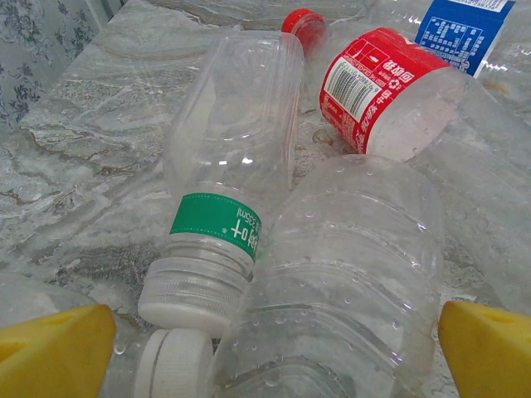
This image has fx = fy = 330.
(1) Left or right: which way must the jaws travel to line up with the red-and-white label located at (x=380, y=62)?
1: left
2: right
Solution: 2
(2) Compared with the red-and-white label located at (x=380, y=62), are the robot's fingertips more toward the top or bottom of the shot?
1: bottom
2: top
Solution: 1
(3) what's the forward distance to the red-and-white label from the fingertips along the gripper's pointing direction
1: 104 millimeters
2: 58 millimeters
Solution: 1
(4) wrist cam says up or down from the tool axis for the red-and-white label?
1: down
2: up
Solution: 2
